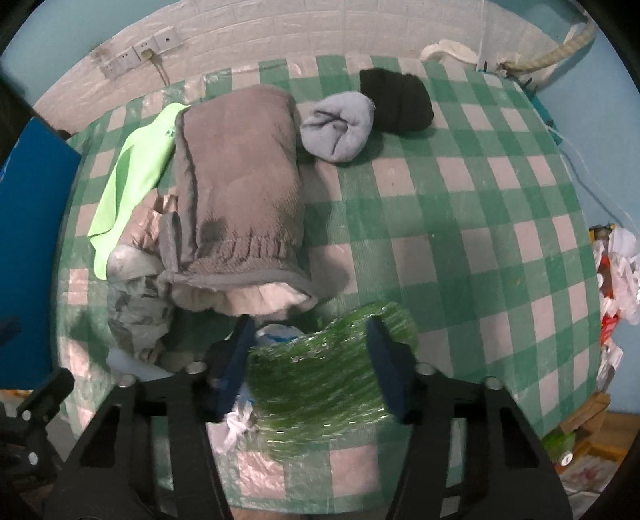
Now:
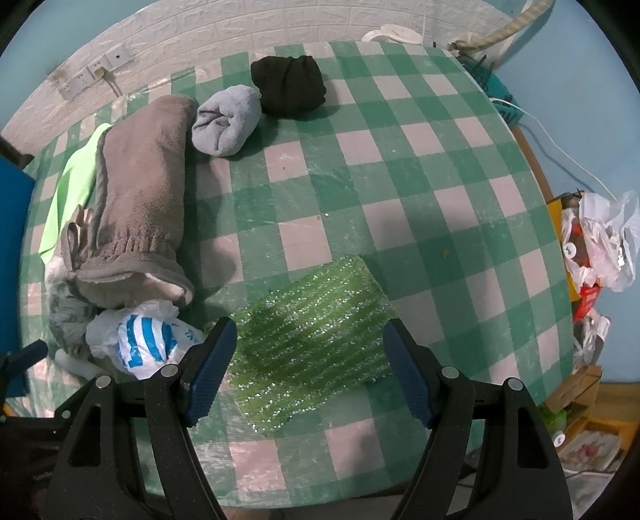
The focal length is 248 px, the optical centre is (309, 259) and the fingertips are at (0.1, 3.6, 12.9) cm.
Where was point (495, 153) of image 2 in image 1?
[557, 192]
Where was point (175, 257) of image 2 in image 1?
[298, 264]
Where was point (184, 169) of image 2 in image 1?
[297, 170]
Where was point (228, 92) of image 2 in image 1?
[347, 98]
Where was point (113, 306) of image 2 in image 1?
[201, 309]
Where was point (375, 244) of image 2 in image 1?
[470, 267]
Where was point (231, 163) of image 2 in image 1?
[338, 170]
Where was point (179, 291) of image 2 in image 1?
[300, 300]
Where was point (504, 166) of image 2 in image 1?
[563, 205]
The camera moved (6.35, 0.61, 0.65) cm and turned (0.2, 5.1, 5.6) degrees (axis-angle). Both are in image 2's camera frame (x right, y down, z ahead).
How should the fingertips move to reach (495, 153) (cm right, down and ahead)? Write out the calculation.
In image 1: (557, 192)
Lens distortion: too large to triangulate
Depth by eye ~ 16.8 cm
Right of the camera ~ 17.4 cm
Down from the camera ~ -10.0 cm
Offset = (right, down, depth) - fingertips = (17.4, -10.0, 16.8) - (0.1, 3.6, 12.9) = (17.3, -13.6, 3.9) cm
Would the fingertips close on that exact spot? no
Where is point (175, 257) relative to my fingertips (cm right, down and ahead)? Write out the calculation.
In image 1: (298, 264)
Lens distortion: too large to triangulate
Depth by eye ~ 13.8 cm
Right of the camera ~ -8.4 cm
Down from the camera ~ -0.1 cm
Offset = (right, down, depth) - fingertips = (-8.4, -0.1, 13.8) - (0.1, 3.6, 12.9) = (-8.5, -3.7, 0.9) cm
Would the fingertips close on that exact spot? no
